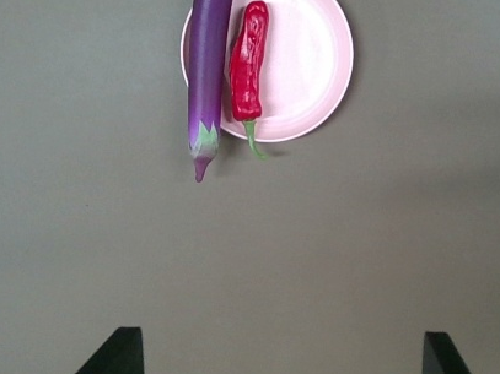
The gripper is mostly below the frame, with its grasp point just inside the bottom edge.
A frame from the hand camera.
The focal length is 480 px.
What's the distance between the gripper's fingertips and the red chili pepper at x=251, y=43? 0.425 m
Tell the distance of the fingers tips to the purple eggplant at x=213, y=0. 0.421 m
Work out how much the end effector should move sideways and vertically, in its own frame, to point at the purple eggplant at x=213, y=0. left: 0.094 m / up: 0.219 m
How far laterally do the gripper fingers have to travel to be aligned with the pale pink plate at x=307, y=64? right: 0.003 m
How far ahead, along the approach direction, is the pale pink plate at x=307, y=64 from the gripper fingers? 0.415 m
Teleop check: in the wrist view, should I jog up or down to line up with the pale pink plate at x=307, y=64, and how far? up: 0.164 m
